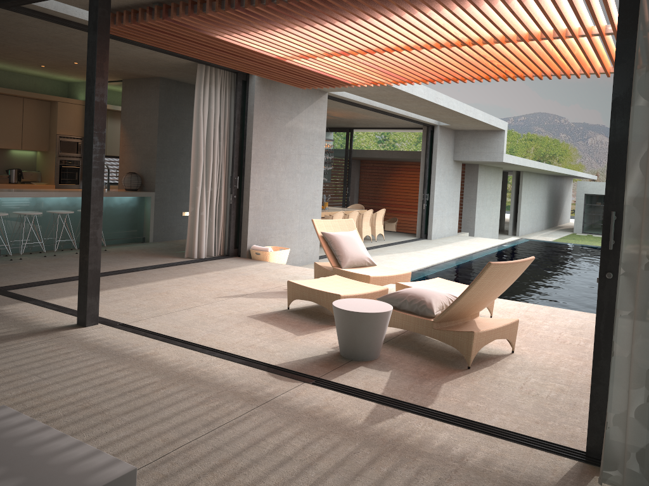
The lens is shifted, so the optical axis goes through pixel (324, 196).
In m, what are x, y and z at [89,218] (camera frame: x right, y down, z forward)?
(-1.95, 0.18, 4.63)

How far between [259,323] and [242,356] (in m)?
1.00

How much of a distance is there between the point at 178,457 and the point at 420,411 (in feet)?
4.72

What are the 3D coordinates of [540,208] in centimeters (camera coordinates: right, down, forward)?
(1142, 66, 2955)

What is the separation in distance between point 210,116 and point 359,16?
14.0ft

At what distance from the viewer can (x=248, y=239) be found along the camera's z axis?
892cm

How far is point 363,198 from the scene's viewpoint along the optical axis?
22.1 m

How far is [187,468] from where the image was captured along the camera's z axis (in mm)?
2564

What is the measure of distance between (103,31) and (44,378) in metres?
2.73

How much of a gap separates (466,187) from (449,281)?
1397cm

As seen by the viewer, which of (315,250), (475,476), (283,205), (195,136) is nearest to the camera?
(475,476)

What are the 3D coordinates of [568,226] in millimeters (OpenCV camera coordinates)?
(14867, 1882, 34170)

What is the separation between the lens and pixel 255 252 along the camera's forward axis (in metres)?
8.80

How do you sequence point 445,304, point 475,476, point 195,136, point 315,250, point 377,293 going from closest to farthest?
point 475,476, point 445,304, point 377,293, point 195,136, point 315,250

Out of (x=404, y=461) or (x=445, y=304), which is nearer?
(x=404, y=461)

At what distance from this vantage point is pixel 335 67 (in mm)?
7163

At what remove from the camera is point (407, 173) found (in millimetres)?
21155

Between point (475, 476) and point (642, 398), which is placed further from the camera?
point (475, 476)

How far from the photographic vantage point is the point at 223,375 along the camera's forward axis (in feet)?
12.3

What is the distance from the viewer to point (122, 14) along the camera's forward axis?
566 cm

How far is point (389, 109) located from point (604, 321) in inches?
414

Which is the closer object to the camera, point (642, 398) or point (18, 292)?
point (642, 398)

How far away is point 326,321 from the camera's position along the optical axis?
5332 millimetres
